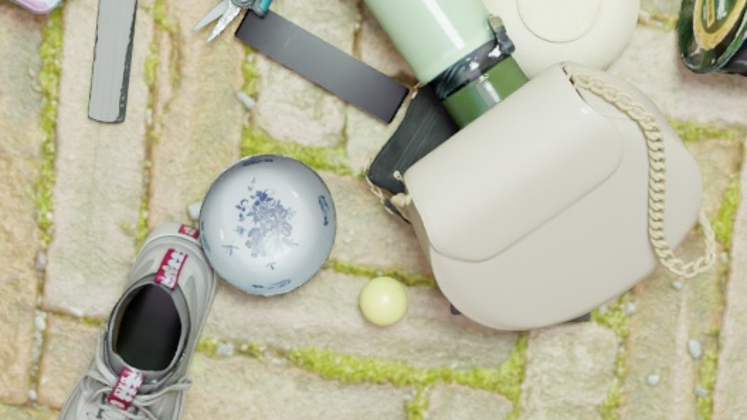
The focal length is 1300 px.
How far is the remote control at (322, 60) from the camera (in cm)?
107.9
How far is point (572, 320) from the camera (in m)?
1.058
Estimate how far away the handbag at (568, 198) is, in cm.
98.4
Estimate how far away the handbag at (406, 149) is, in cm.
105.8
